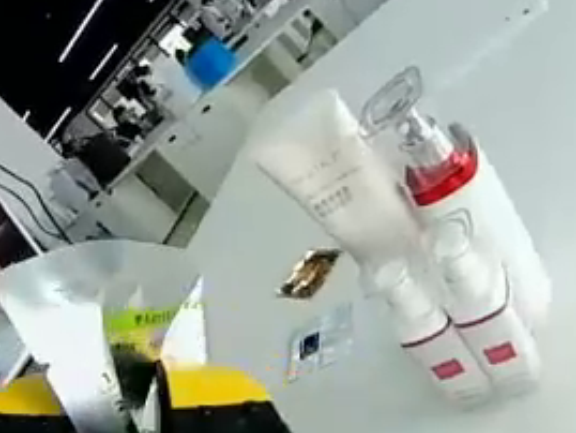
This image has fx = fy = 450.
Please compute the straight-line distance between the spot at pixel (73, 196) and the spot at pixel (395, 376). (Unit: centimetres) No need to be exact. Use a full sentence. distance from the spot at pixel (73, 196) to the spot at pixel (395, 376) is roughly 404 centimeters
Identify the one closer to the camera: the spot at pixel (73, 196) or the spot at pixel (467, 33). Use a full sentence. Of the two, the spot at pixel (73, 196) and the spot at pixel (467, 33), the one nearest the camera is the spot at pixel (467, 33).
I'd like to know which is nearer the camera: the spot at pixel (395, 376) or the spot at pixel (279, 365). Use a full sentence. For the spot at pixel (395, 376) versus the spot at pixel (279, 365), closer to the camera is the spot at pixel (395, 376).
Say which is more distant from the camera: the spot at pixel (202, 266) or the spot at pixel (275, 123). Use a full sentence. Checking the spot at pixel (202, 266) against the spot at pixel (275, 123), the farther from the camera turns out to be the spot at pixel (275, 123).
